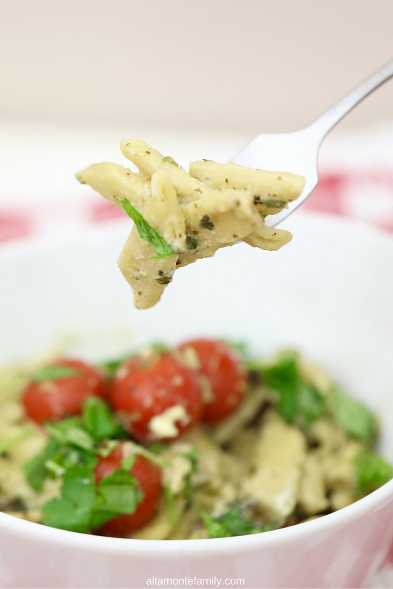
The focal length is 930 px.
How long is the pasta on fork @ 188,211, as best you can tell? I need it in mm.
close to 54 mm

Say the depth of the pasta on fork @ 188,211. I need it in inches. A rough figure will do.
9 in.

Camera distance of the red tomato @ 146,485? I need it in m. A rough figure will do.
The camera is 0.26 m from the red tomato @ 146,485.

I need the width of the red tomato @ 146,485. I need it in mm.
Best guess: 25 mm.

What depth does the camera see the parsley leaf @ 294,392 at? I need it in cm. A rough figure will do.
That's 31 cm.

